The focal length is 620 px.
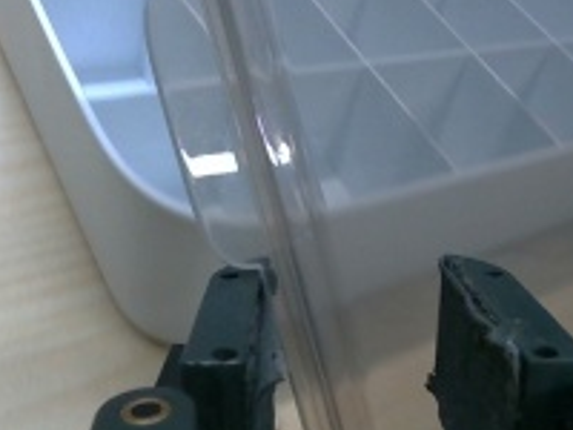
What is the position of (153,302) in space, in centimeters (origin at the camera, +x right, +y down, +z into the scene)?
(-4.1, 2.7, 19.3)

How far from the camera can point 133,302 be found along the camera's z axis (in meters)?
0.199

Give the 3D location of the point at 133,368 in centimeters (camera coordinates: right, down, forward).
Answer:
(-5.1, 5.2, 20.7)

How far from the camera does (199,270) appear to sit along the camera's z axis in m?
0.178

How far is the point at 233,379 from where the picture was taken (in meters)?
0.073

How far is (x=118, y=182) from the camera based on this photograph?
169 millimetres

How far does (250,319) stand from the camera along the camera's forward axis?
85 millimetres

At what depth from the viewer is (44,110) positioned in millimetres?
231

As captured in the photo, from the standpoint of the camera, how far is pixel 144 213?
16.7 cm

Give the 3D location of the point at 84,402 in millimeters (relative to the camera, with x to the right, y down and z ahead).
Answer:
(-64, 60, 195)

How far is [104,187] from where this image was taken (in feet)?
0.594

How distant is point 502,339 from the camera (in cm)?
7.6
